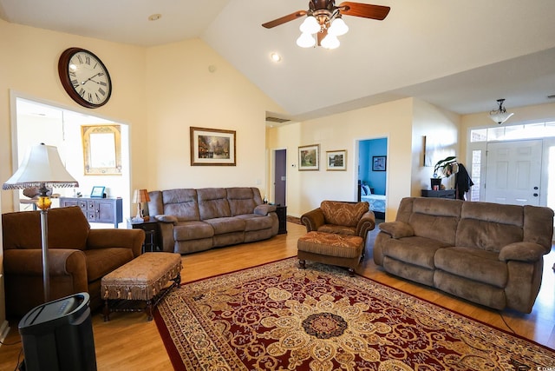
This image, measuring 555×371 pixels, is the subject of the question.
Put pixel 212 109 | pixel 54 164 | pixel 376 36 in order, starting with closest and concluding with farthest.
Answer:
1. pixel 54 164
2. pixel 376 36
3. pixel 212 109

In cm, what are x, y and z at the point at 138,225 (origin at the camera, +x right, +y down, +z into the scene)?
(-206, 59, 389)

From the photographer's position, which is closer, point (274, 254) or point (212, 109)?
point (274, 254)

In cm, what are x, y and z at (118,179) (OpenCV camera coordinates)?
(-336, -13, 554)

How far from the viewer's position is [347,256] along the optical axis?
3150mm

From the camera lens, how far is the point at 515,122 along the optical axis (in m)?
5.59

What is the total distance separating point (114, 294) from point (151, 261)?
16.3 inches

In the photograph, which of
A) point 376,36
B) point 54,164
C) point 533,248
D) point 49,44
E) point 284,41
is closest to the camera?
point 54,164

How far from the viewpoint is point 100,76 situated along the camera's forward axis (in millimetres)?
3561

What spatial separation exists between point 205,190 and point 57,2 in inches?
124

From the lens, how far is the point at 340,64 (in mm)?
4266

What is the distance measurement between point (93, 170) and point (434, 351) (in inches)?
253

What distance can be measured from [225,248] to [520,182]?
20.2ft

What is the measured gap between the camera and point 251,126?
225 inches

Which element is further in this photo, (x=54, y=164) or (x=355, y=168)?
(x=355, y=168)

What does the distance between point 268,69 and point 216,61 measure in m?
1.06

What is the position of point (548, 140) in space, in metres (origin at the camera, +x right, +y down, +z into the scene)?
(5.30, -0.88, 5.13)

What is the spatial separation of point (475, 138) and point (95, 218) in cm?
860

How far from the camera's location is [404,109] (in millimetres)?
4879

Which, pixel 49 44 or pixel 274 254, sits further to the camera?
pixel 274 254

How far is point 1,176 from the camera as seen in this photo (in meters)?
2.25

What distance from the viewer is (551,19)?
2643 millimetres

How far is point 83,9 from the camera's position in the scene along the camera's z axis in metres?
2.77
